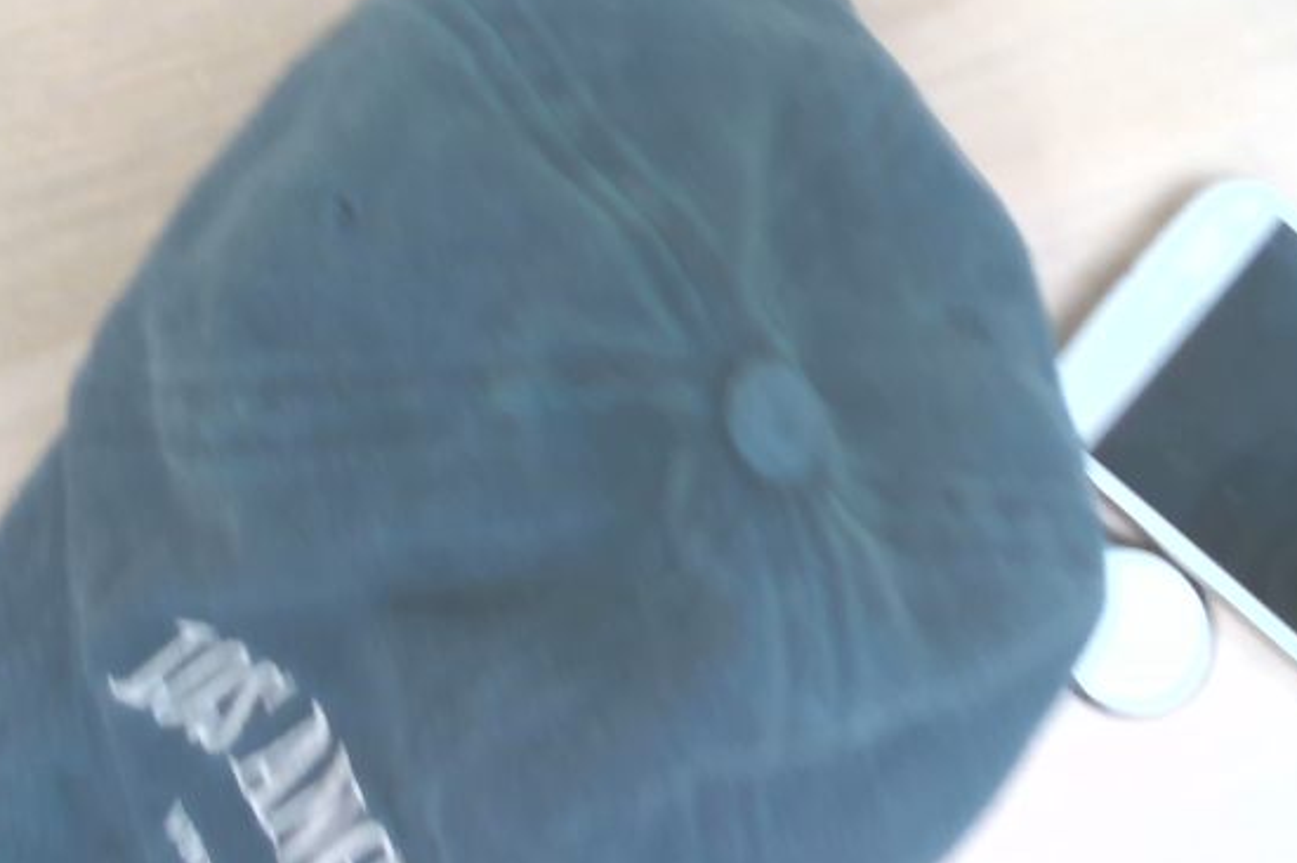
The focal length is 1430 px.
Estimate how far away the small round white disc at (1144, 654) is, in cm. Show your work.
True size: about 3.3 cm
Edge pixels: (1126, 718), (1171, 565)
Apparent size = sqrt((1171 - 1126)^2 + (718 - 565)^2) = 159 px
Distance = focal length * true size / apparent size = 1430 * 3.3 / 159 = 29.7 cm
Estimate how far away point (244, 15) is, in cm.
32.0
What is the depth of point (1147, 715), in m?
0.29
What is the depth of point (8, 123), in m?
0.32
